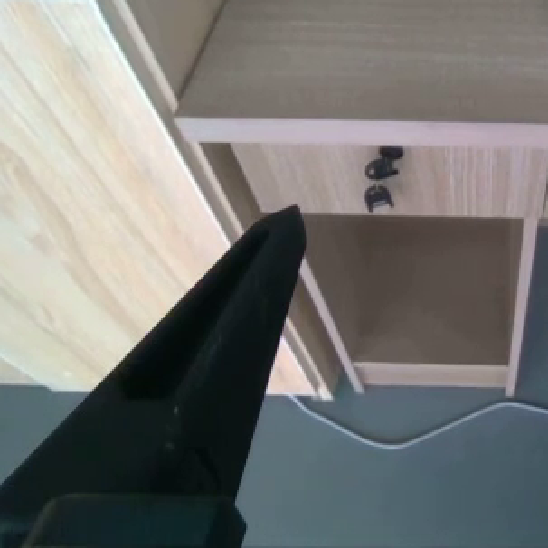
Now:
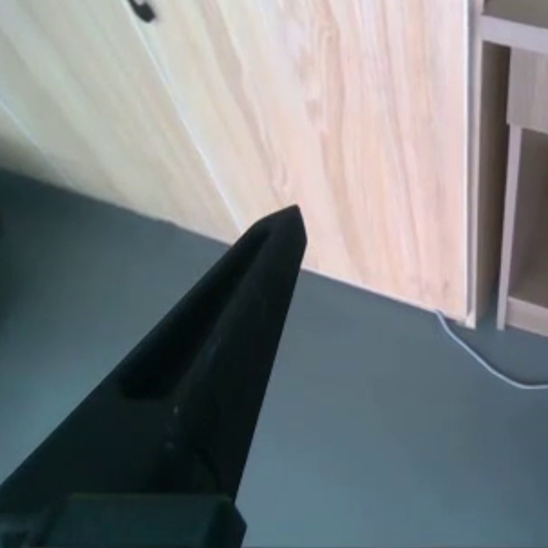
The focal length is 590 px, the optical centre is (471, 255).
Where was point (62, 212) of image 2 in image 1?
out of view
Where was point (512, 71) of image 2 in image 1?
[243, 164]
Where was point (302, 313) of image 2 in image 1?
hidden
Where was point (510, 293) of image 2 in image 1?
[354, 359]
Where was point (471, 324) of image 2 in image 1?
[326, 396]
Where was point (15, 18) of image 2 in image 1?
out of view
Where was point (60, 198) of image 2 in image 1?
out of view
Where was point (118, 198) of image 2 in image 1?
out of view
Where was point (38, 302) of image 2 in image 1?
out of view
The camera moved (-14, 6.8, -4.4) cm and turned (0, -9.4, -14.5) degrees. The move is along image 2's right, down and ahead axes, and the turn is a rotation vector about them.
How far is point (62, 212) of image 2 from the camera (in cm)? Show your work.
Same point in image 1: out of view, so can't triangulate
Depth ≈ 129.9 cm
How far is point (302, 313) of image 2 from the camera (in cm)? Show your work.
Same point in image 1: hidden, so can't triangulate
Depth ≈ 116.2 cm
